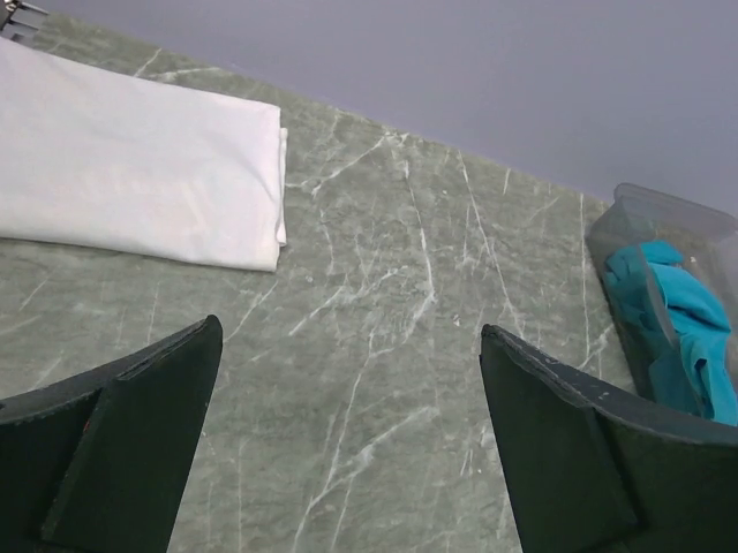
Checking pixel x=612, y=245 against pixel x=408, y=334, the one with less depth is pixel x=408, y=334.
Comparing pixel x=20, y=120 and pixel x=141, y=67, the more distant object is pixel x=141, y=67.
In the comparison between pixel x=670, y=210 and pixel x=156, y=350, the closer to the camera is pixel x=156, y=350.
